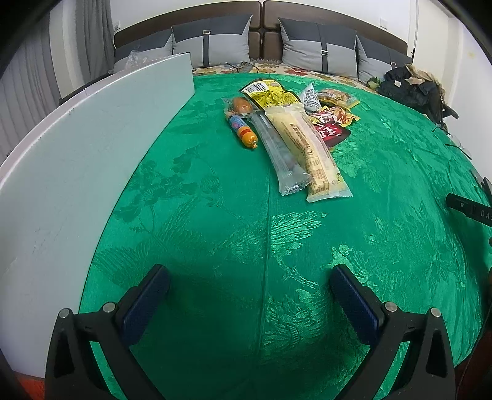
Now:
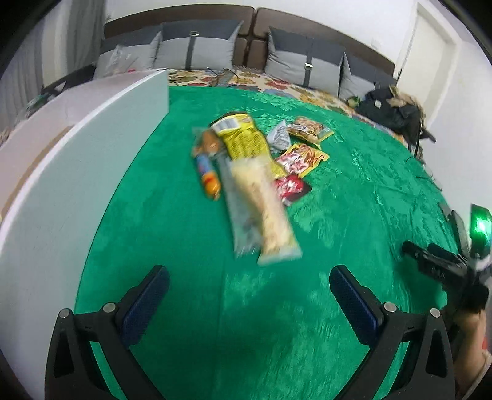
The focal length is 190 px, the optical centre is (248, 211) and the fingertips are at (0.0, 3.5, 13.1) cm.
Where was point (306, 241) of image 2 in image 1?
[354, 183]
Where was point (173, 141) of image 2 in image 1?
[203, 112]
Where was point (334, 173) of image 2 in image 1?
[367, 132]
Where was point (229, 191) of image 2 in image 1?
[267, 139]
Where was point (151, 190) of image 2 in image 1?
[183, 149]
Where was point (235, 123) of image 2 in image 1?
[264, 86]
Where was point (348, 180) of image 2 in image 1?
[382, 138]
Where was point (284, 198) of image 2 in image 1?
[324, 141]
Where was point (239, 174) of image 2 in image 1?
[277, 118]
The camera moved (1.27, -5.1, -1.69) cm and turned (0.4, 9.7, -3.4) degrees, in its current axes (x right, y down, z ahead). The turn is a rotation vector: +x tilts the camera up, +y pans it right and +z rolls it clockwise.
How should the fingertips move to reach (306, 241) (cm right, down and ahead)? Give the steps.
Match in image 1: (354, 183)
Lens distortion: large, but it mostly cancels out here
Without the rotation = (354, 183) rotated by (-0.4, -9.7, 3.4) degrees = (316, 191)
Parallax in y = 191 − 241 = -50 px
Pixels from centre = 191 − 211 = -20 px
Depth = (focal length × move down − pixels from centre × move ahead) ÷ parallax = (190 × (-5.1) − (-20) × (-1.69)) ÷ (-50) = (-969 − 33.8) ÷ (-50) = -1002.8 ÷ (-50) = 20.1 cm
Right of the camera ≈ 6.4 cm
Down from the camera ≈ 3.2 cm
Offset = (right, down, depth) − fingertips = (6.4, 3.2, 20.1) − (0.0, 3.5, 13.1) = (6.4, -0.3, 7.0) cm
Between the fingers? no
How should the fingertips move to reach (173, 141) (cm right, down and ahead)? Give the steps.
Match in image 1: (203, 112)
Lens distortion: too large to triangulate
Depth by eye ≈ 27.4 cm
Right of the camera ≈ -11.9 cm
Down from the camera ≈ -11.3 cm
Offset = (right, down, depth) − fingertips = (-11.9, -11.3, 27.4) − (0.0, 3.5, 13.1) = (-11.9, -14.8, 14.3) cm
Between the fingers? no
